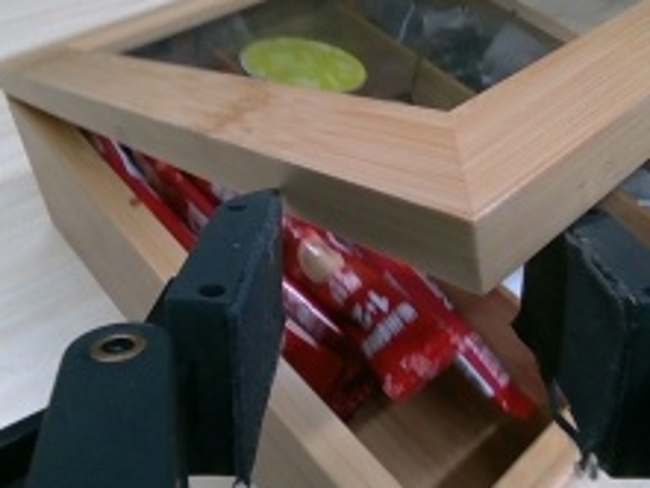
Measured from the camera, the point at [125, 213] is 0.210 metres away.
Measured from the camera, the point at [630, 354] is 0.071 metres away.
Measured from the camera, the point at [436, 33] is 0.248 metres away.
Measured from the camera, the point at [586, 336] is 0.079 metres away.
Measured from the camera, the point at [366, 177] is 0.092 metres away.
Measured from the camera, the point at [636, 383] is 0.072 metres away.
